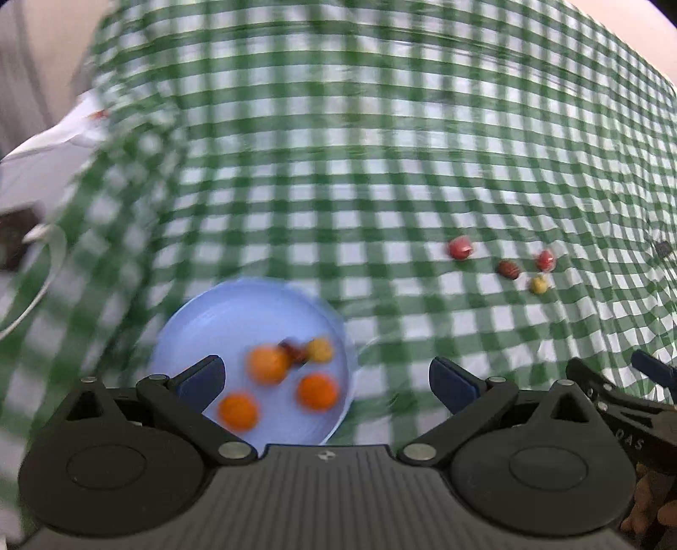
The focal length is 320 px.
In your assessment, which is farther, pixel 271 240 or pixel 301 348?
pixel 271 240

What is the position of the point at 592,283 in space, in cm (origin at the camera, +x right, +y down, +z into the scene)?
(43.6, 0.5, 38.4)

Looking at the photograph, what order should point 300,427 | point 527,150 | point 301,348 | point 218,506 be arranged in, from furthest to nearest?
point 527,150
point 301,348
point 300,427
point 218,506

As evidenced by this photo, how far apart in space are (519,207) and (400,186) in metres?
0.225

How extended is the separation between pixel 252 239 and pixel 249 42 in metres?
0.343

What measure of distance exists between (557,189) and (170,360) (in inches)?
27.69

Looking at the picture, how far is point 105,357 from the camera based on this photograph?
0.250 m

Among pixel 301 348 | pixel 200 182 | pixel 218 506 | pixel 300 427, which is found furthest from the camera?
pixel 200 182

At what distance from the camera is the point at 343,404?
26.6 centimetres

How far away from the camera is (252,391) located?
11.21 inches

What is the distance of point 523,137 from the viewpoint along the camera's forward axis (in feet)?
1.648

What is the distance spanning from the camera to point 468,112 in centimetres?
49.3

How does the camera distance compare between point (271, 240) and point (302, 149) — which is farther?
point (302, 149)

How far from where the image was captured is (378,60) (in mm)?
443

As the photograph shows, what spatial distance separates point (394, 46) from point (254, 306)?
488mm

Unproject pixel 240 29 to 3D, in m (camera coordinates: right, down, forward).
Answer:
(-0.147, -0.417, 0.383)

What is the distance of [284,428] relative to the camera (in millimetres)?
266

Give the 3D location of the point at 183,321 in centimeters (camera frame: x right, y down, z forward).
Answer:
(-15.3, 4.3, 30.4)

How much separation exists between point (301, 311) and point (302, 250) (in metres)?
0.101

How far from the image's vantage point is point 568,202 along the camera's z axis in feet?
1.551

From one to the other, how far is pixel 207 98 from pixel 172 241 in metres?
0.257

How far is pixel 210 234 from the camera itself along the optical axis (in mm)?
403

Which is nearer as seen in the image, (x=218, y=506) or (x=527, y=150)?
(x=218, y=506)
